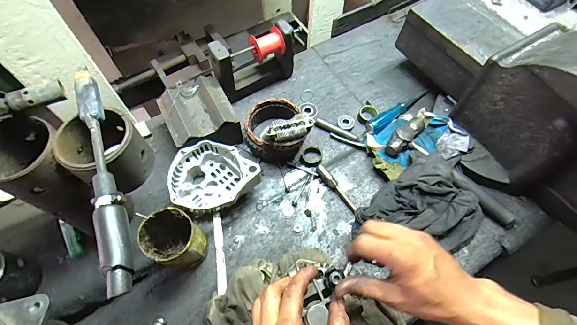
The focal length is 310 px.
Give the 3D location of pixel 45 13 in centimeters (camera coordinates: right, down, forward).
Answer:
(-41.1, -25.2, 52.3)

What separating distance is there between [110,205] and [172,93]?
308 millimetres

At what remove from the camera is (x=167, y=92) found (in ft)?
1.865

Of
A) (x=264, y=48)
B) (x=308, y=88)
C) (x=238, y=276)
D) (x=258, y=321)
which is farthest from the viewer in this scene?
(x=308, y=88)

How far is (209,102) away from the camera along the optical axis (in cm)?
56.8

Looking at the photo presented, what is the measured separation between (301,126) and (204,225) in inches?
9.52

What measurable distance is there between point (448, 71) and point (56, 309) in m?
0.796

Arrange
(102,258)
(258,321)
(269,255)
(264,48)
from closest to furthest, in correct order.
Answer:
1. (102,258)
2. (258,321)
3. (269,255)
4. (264,48)

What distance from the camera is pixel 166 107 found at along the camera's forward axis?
1.860 ft

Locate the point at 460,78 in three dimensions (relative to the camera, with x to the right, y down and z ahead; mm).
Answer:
(324, -159, 583)

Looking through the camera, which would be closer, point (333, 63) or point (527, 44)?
point (527, 44)

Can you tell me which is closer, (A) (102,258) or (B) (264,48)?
(A) (102,258)

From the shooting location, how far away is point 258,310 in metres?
0.332

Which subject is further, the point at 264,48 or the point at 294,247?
the point at 264,48

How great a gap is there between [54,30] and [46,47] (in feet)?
0.121

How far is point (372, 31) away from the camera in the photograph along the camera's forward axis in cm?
79.5

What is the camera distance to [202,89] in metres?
0.577

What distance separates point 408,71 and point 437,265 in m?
0.548

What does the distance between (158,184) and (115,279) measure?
1.045 feet

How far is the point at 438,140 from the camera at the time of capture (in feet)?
1.953

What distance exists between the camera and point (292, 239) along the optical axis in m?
0.541

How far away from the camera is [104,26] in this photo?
6.310 ft

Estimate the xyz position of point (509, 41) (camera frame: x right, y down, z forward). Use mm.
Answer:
(390, -214, 548)
